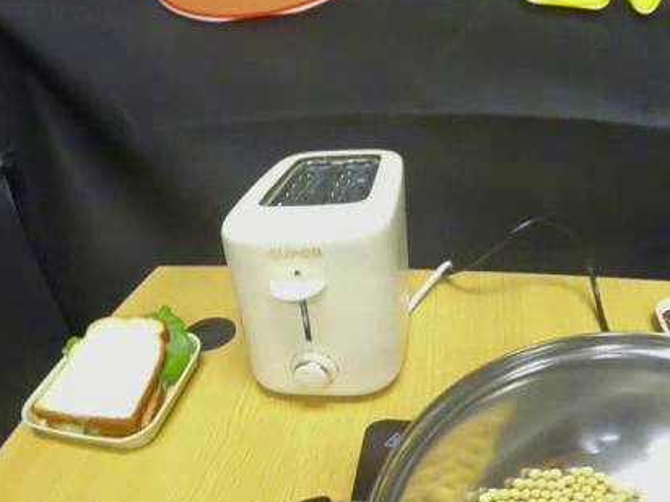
**Question:** Compute the depth of point 483,161 in camera coordinates. Give it in cm.
**Answer:** about 61.8 cm

**Question:** Depth check: which is nearer the camera, point 574,190 or point 569,499?
**Answer:** point 569,499

**Question:** For my depth test, please say which of point 508,31 and point 322,215 is the farther object.
**Answer:** point 508,31

**Question:** Say the depth of point 171,496. Give it in cm.
**Answer:** about 30.5 cm

**Question:** What depth does the camera see point 85,462 at? Give it in cm.
**Answer:** about 33.6 cm

